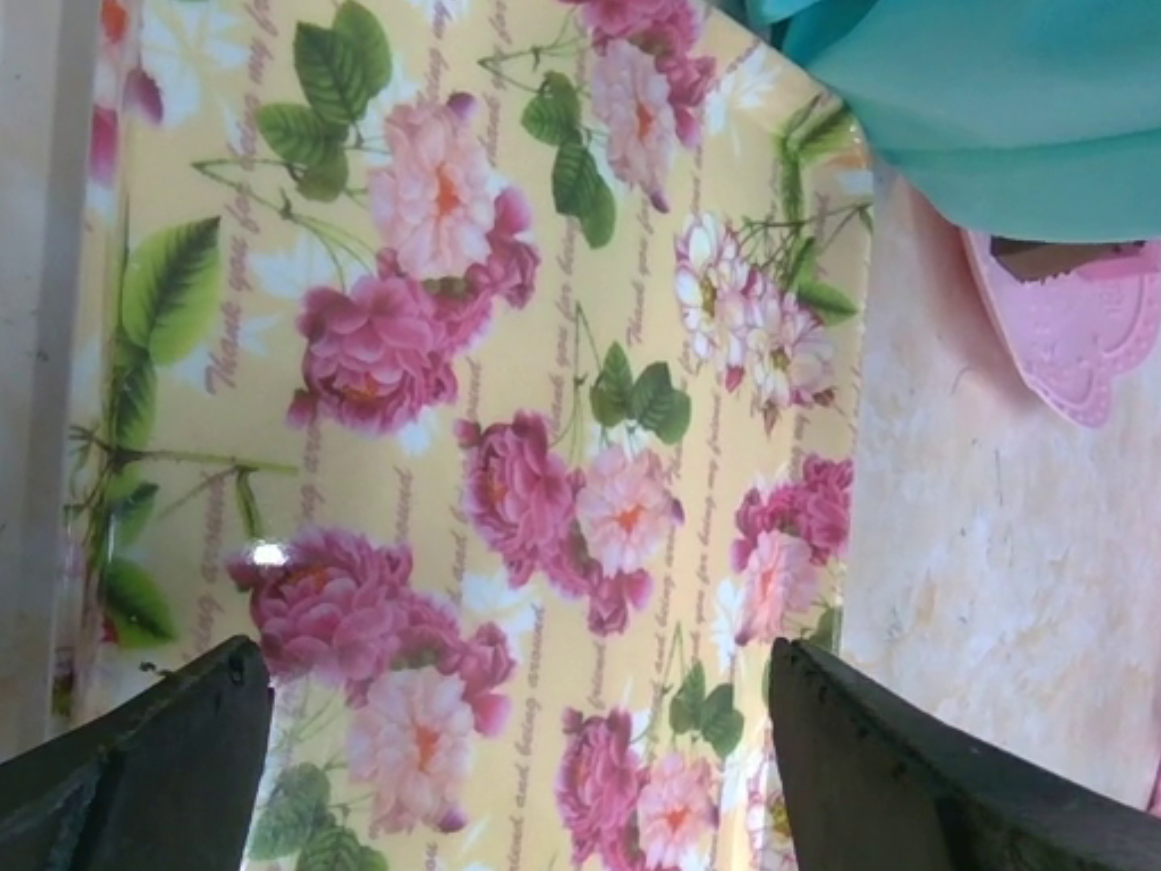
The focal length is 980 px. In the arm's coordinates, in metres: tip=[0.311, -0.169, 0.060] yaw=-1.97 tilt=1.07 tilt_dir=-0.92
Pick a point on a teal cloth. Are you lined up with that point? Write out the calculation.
Teal cloth: at (1085, 114)
Going straight down, the gripper lands at: (360, 639)
Error right in the picture ≈ 0.117 m
Error up in the picture ≈ 0.106 m
Picture right, in the arm's axes = (cos(yaw), sin(yaw)) = (cos(-1.97), sin(-1.97)) = (-0.389, -0.921)
Picture up, in the arm's axes = (-sin(yaw), cos(yaw)) = (0.921, -0.389)
Move = error right * picture right + error up * picture up = 0.117 * (-0.389, -0.921) + 0.106 * (0.921, -0.389) = (0.052, -0.149) m
New position = tip + move = (0.311, -0.169) + (0.052, -0.149) = (0.363, -0.318) m
Distance to move = sqrt(0.052^2 + (-0.149)^2) = 0.158 m
Lined up (within 0.02 m)? 0.158 >= 0.02, so no
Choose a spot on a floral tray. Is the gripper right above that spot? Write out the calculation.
Floral tray: at (477, 257)
Going straight down, the gripper lands at: (360, 639)
Error right in the picture ≈ 0.025 m
Error up in the picture ≈ 0.075 m
Picture right, in the arm's axes = (cos(yaw), sin(yaw)) = (cos(-1.97), sin(-1.97)) = (-0.389, -0.921)
Picture up, in the arm's axes = (-sin(yaw), cos(yaw)) = (0.921, -0.389)
Move = error right * picture right + error up * picture up = 0.025 * (-0.389, -0.921) + 0.075 * (0.921, -0.389) = (0.059, -0.052) m
New position = tip + move = (0.311, -0.169) + (0.059, -0.052) = (0.370, -0.221) m
Distance to move = sqrt(0.059^2 + (-0.052)^2) = 0.079 m
Lined up (within 0.02 m)? 0.079 >= 0.02, so no
